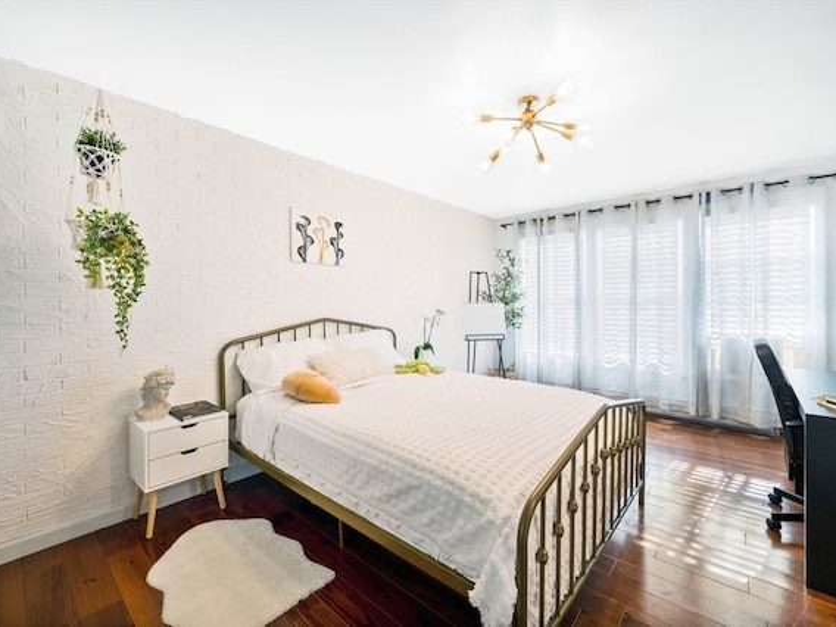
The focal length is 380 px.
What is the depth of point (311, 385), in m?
2.38
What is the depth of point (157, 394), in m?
2.19
